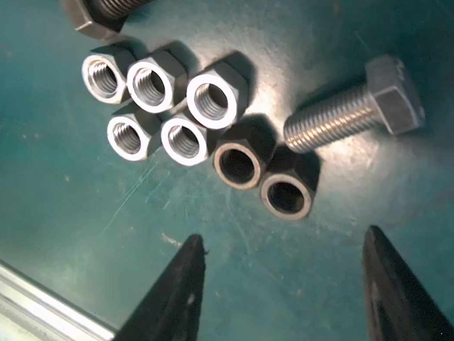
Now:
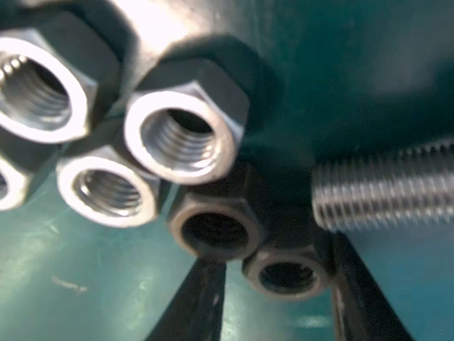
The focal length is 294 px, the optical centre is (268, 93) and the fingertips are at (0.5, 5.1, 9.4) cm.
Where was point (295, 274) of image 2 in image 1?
[291, 196]
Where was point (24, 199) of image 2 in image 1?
[147, 153]
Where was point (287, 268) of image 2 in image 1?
[287, 196]
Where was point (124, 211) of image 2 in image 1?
[192, 156]
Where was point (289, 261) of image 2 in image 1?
[281, 181]
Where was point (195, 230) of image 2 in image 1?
[228, 168]
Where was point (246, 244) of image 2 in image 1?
[254, 173]
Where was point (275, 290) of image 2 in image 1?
[282, 211]
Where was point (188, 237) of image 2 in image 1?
[224, 171]
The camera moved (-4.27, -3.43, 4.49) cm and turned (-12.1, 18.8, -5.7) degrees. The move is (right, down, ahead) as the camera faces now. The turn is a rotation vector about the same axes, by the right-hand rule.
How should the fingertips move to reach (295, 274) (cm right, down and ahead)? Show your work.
In image 1: (291, 196)
Lens distortion: small
With the camera's turn undone = (291, 196) rotated by (12.1, -18.8, 5.7) degrees = (187, 129)
Shift in y = 129 - 274 = -145 px
Pixels from centre = 129 - 93 = 36 px
Depth = (focal length * move down - pixels from centre * move ahead) / shift = (294 * (-3.43) - 36 * 4.49) / (-145) = (-1008.42 - 161.64) / (-145) = -1170.06 / (-145) = 8.1 cm
Right of the camera ≈ 0.7 cm
Down from the camera ≈ 4.6 cm
Offset = (right, down, depth) - fingertips = (0.7, 4.6, 8.1) - (0.5, 5.1, 9.4) = (0.2, -0.5, -1.3) cm
Between the fingers? maybe
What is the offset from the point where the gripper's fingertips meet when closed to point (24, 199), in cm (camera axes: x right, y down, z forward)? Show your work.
In image 1: (147, 153)
Lens distortion: small
With the camera's turn undone = (147, 153) rotated by (12.1, -18.8, 5.7) degrees = (11, 76)
Shift in y = 76 - 199 = -123 px
Pixels from centre = 76 - 93 = -17 px
Depth = (focal length * move down - pixels from centre * move ahead) / shift = (294 * (-3.43) - (-17) * 4.49) / (-123) = (-1008.42 - (-76.33)) / (-123) = -932.09 / (-123) = 7.6 cm
Right of the camera = (x - centre x) * depth / focal length = (24 - 268) * 7.6 / 294 = -6.3 cm
Down from the camera = (y - centre y) * depth / focal length = (199 - 93) * 7.6 / 294 = 2.7 cm
Offset = (right, down, depth) - fingertips = (-6.3, 2.7, 7.6) - (0.5, 5.1, 9.4) = (-6.8, -2.4, -1.8) cm
Between the fingers? no
